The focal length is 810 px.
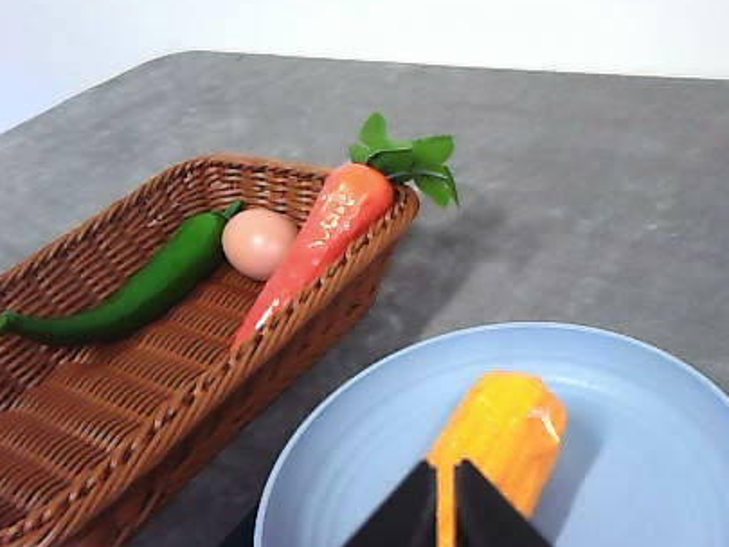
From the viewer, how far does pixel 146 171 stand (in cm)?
73.9

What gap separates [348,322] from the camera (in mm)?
463

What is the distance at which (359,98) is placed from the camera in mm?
798

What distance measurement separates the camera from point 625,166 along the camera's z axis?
0.571 m

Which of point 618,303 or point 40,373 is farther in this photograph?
point 40,373

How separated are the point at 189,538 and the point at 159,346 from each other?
14.0 centimetres

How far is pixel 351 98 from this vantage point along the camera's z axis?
80.2 cm

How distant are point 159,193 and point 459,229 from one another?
7.78 inches

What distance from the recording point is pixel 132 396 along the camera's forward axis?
44.7cm

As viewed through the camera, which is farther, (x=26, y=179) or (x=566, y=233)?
(x=26, y=179)

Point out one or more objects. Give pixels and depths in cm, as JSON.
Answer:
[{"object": "corn", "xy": [510, 423], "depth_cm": 31.0}, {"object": "plate", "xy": [672, 492], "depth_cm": 31.7}]

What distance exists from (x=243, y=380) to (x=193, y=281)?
15.7cm

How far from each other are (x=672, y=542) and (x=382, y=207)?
0.233m

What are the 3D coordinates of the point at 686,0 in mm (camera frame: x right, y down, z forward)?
(261, -221, 643)

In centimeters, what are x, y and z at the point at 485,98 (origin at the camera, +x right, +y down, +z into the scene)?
(10.9, -16.0, 73.3)

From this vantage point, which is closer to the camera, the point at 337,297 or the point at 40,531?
the point at 40,531

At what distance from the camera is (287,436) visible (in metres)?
0.413

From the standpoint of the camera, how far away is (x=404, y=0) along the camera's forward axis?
0.809 metres
